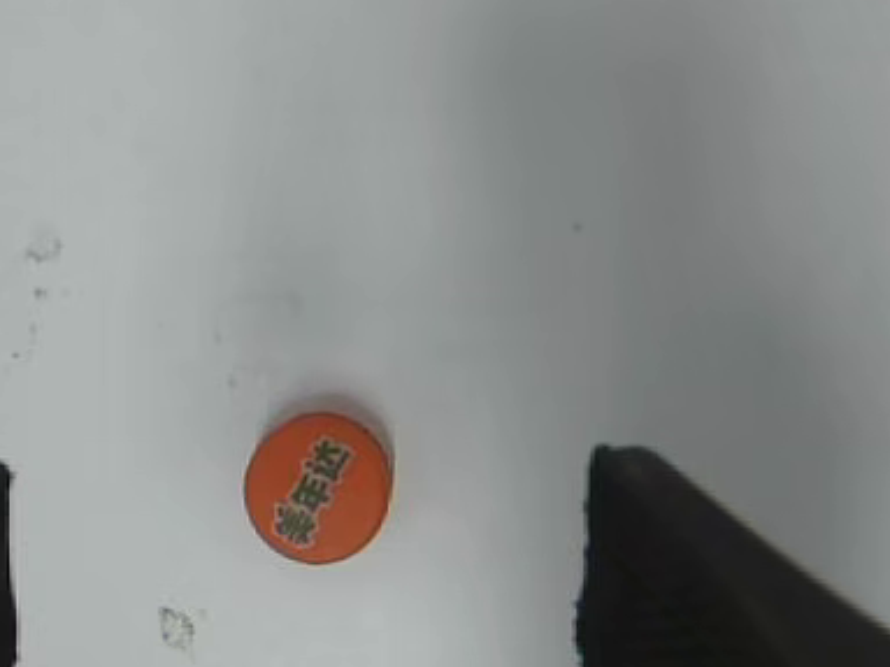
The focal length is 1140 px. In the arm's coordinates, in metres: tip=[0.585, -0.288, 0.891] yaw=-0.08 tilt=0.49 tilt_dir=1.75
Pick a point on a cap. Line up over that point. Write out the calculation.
Cap: pixel (317, 484)
Where the gripper would land: (363, 461)
Offset right in the image ≈ -0.009 m
Offset up in the image ≈ -0.005 m
Image right, in the arm's axes = (cos(yaw), sin(yaw)) = (cos(-0.08), sin(-0.08)) = (0.997, -0.080)
Image up, in the arm's axes = (-sin(yaw), cos(yaw)) = (0.080, 0.997)
Move = offset right × image right + offset up × image up = -0.009 × (0.997, -0.080) + (-0.005) × (0.080, 0.997) = (-0.009, -0.004) m
New position = tip + move = (0.585, -0.288) + (-0.009, -0.004) = (0.576, -0.292) m
Length of the move = √((-0.009)² + (-0.004)²) = 0.010 m
Lined up to begin with (within 0.02 m)? 0.010 < 0.02, so yes
